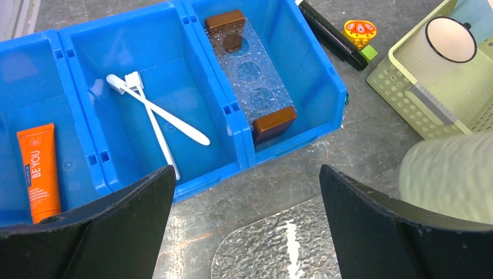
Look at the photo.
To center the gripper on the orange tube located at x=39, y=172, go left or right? left
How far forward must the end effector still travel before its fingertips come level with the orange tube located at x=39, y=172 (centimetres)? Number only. 9.6
